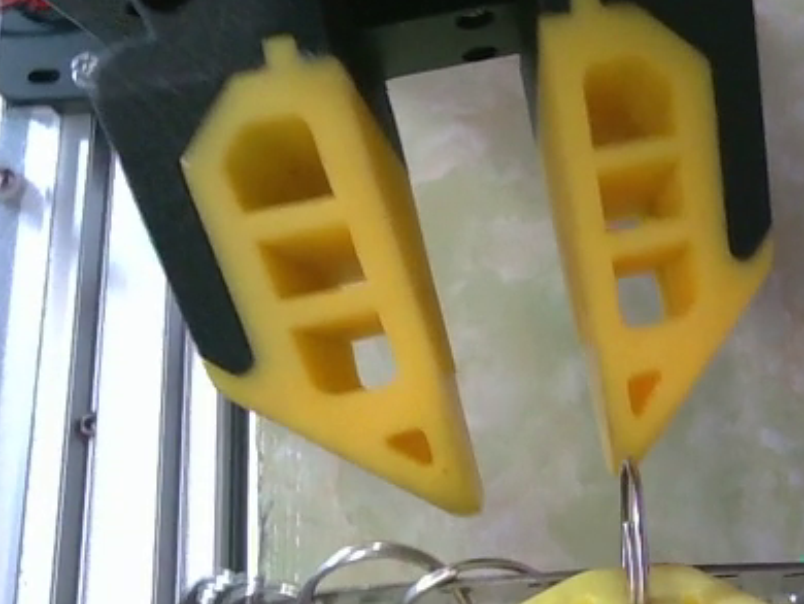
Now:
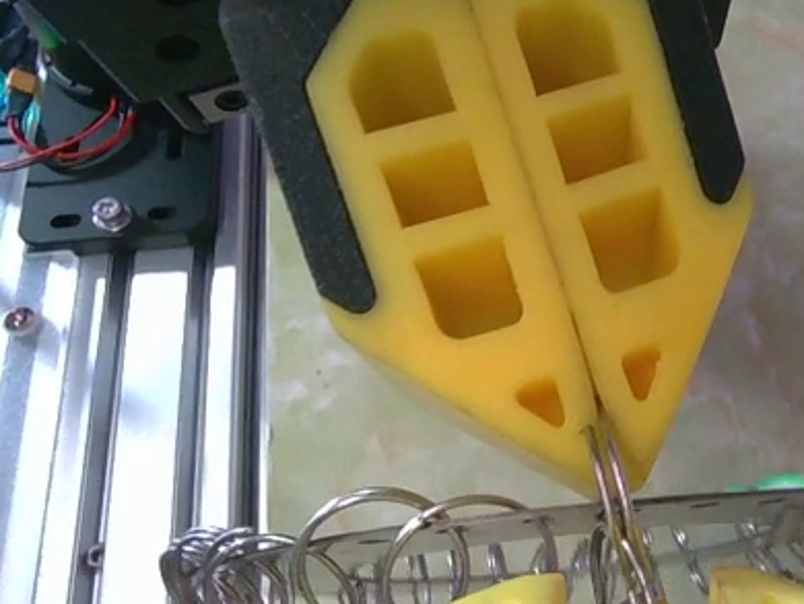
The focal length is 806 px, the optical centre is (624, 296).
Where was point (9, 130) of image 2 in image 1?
out of view
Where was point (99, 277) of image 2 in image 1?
[83, 138]
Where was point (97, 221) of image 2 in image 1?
[77, 78]
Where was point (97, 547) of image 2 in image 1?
[90, 415]
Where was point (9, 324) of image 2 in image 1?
out of view
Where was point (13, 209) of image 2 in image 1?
out of view
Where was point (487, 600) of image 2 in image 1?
on the gripper
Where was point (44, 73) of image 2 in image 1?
out of view
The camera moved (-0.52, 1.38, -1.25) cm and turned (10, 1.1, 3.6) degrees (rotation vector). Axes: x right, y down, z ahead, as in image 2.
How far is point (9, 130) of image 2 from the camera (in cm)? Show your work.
Same point in image 1: out of view, so can't triangulate
Estimated depth ≈ 33.2 cm
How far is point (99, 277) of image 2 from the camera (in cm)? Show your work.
Same point in image 1: (83, 138)
Lens distortion: small
Without the rotation = (83, 138) rotated by (-10, -1.1, -3.6) degrees = (64, 314)
Disparity in y = 314 - 277 = 37 px
Pixels from centre = 314 - 296 = 18 px
Depth = (focal length · move down - pixels from centre · move ahead) / disparity = (806 · 1.38 - 18 · (-1.25)) / 37 = (1112.28 - (-22.5)) / 37 = 1134.78 / 37 = 30.7 cm
